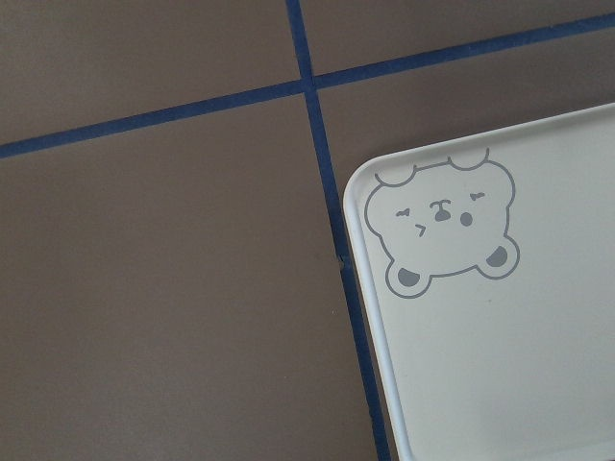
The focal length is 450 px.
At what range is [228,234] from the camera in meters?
0.34

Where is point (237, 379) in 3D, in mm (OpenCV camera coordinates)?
(-55, 116, 352)

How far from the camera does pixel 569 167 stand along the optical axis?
1.085 feet

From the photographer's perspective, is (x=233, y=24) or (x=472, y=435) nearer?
(x=233, y=24)

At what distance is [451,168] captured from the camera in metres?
0.33

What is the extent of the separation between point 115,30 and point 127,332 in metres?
0.23

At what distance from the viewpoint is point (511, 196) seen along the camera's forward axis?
1.094 ft

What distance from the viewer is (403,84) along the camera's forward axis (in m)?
0.33

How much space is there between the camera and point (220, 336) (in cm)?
34.9

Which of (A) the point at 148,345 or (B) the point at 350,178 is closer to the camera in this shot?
(B) the point at 350,178

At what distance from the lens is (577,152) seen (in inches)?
12.97

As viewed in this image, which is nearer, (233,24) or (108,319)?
(233,24)

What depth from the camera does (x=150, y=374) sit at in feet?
1.16

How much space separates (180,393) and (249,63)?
0.26m

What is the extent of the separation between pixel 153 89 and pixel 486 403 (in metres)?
0.35

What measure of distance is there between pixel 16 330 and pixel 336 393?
0.26 metres

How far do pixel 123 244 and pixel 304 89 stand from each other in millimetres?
180

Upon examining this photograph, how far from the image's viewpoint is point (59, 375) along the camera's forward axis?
354 mm

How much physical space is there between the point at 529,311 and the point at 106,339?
329mm

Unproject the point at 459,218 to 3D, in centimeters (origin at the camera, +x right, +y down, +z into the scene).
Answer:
(11.4, -1.1, 33.5)

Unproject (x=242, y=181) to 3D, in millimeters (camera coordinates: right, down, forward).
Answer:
(-49, -39, 337)
